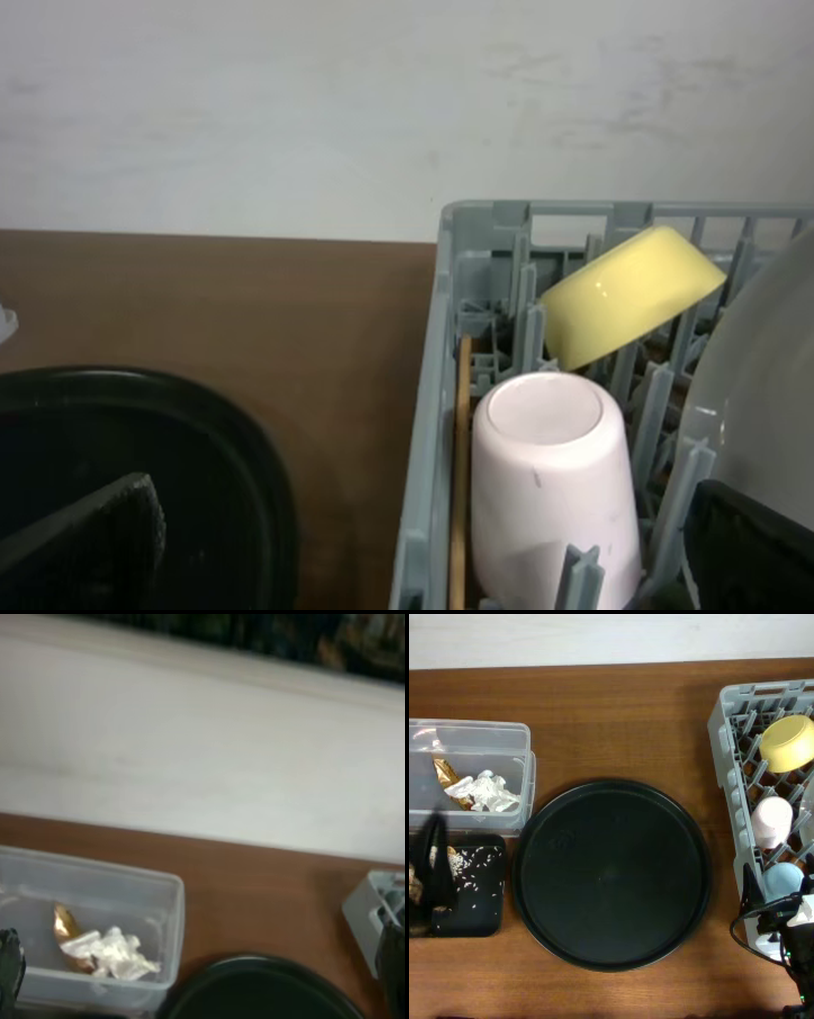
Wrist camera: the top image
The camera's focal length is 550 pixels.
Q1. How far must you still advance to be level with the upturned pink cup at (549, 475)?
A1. The upturned pink cup at (549, 475) is 8.4 centimetres ahead.

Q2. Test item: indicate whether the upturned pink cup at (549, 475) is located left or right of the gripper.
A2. Going by the photo, right.

